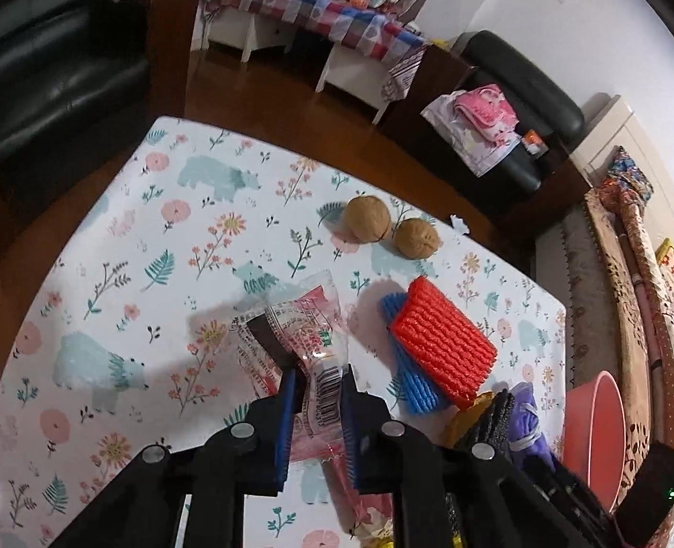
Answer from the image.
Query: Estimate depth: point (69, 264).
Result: 13.7cm
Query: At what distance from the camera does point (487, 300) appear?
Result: 26.9cm
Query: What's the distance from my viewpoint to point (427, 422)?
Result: 18.6cm
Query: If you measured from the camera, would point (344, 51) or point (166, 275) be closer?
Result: point (166, 275)
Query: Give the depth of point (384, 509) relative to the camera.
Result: 12.6cm
